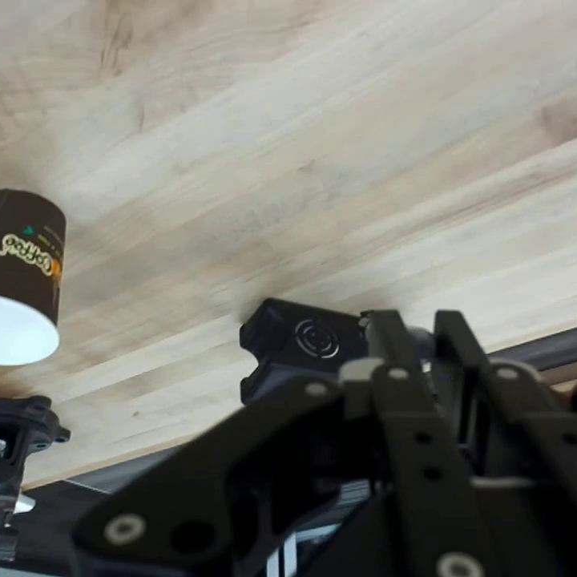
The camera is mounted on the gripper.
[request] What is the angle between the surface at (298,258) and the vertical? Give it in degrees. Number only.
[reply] 90
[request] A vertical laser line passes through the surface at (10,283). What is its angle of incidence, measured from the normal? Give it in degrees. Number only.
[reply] 83
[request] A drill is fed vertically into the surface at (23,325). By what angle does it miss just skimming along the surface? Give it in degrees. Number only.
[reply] 85
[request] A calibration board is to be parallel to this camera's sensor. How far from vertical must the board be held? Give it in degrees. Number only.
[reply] 36
